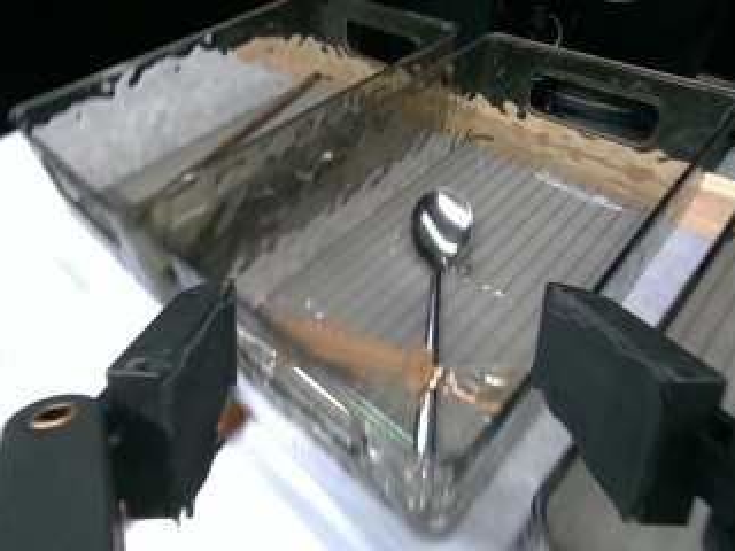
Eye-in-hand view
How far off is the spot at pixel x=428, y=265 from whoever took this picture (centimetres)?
29.5 centimetres.
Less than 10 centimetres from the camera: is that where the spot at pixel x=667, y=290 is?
Nope.
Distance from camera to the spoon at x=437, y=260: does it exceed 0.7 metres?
Nope.
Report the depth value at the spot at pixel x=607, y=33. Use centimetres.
145.3 centimetres.
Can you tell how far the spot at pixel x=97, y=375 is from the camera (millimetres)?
254 millimetres.
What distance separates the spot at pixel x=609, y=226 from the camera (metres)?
0.309 metres.
